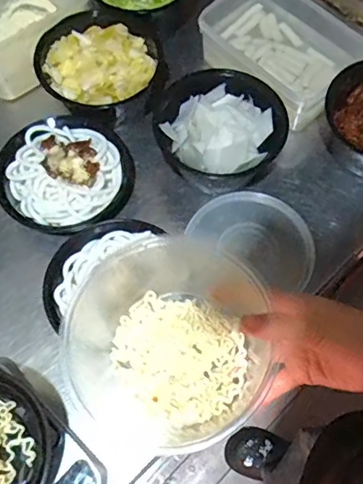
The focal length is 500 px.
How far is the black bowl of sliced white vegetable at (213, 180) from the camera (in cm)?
68.5
